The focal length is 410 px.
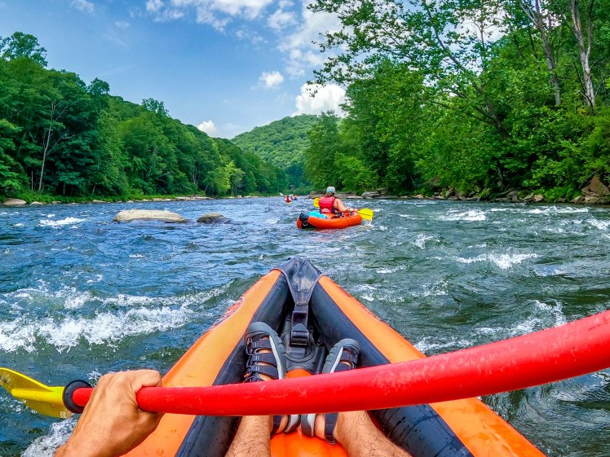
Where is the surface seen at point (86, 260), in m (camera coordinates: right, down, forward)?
(-3.43, 0.50, 6.44)

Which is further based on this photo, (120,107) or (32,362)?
(120,107)

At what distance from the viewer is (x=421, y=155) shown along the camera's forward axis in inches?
1099

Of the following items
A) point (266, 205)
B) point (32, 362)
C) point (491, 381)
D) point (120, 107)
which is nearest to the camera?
point (491, 381)

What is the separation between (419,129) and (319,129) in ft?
94.4

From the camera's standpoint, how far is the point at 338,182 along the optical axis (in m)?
44.5

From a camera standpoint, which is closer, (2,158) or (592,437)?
(592,437)

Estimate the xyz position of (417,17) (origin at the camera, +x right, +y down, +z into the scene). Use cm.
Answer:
(426, -803, 1577)

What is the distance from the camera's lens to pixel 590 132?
49.4 ft

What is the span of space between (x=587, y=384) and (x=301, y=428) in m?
1.87

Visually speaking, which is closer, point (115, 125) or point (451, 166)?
point (451, 166)

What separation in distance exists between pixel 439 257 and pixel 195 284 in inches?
143

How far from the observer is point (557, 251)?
249 inches

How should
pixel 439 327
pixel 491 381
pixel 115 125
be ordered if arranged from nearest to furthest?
pixel 491 381 < pixel 439 327 < pixel 115 125

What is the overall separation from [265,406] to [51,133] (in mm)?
34295

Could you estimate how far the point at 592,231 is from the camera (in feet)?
25.8

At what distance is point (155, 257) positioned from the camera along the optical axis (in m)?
6.87

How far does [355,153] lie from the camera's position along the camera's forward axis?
136 feet

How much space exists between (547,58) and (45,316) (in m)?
19.4

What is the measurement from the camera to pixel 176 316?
3.88m

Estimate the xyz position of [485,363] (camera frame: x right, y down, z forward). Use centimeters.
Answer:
(30, 22, 69)

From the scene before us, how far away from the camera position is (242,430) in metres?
1.73

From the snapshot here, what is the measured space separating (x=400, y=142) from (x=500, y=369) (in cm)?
2058
